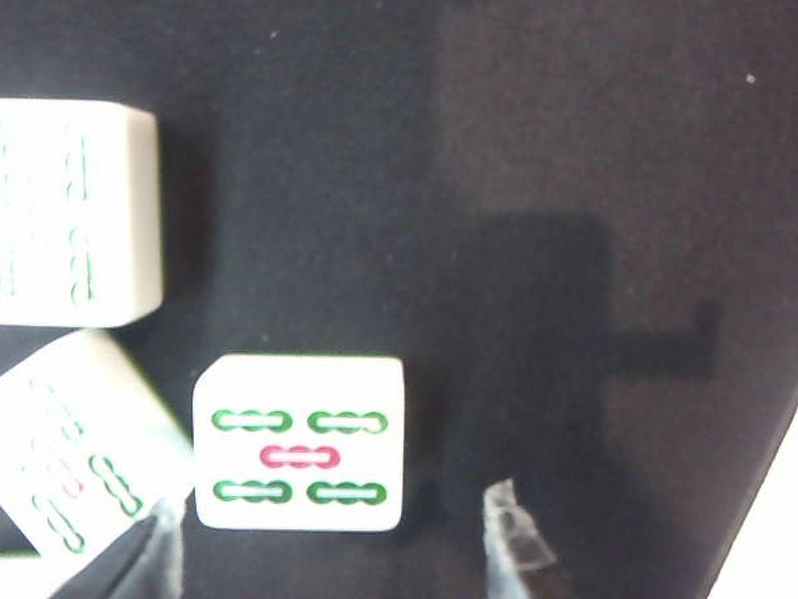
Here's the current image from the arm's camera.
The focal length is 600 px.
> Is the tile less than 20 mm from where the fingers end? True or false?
false
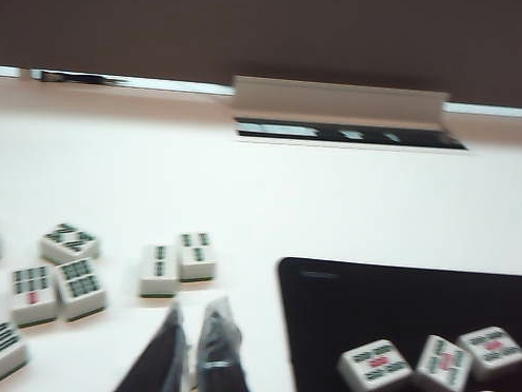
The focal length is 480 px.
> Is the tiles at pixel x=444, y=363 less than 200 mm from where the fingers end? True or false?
false
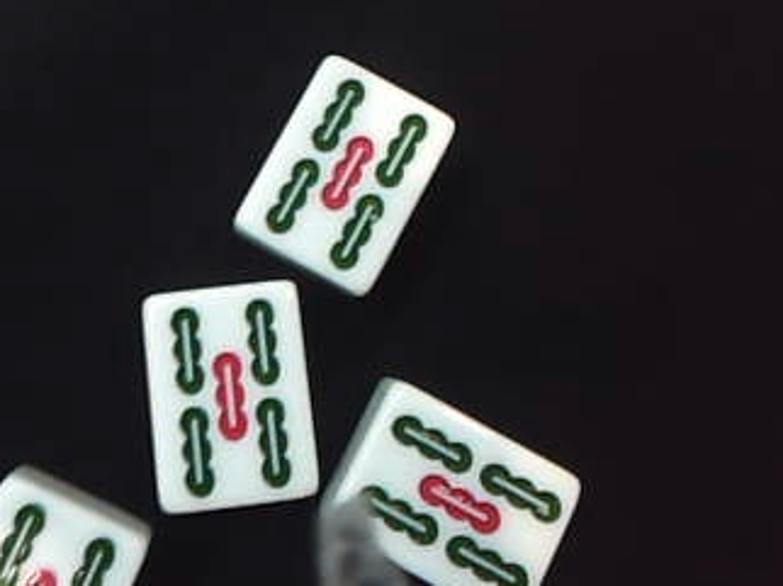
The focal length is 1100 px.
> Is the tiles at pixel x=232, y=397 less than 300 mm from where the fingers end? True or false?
true
